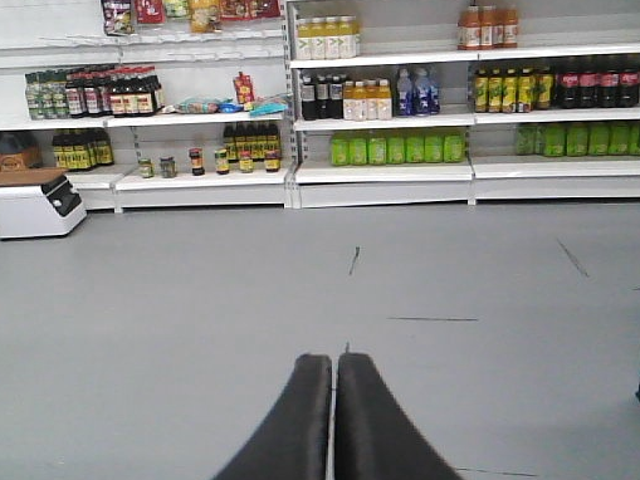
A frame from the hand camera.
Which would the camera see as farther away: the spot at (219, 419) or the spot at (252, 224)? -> The spot at (252, 224).
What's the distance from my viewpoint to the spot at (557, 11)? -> 3.05 m.
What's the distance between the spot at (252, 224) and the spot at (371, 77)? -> 0.99 m.
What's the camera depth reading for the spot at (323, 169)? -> 3.29 m.
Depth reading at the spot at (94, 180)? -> 3.34 m.
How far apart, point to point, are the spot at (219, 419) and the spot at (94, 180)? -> 2.11 m.
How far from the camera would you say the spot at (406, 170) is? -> 3.16 m.
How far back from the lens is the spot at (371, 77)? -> 3.22 m.
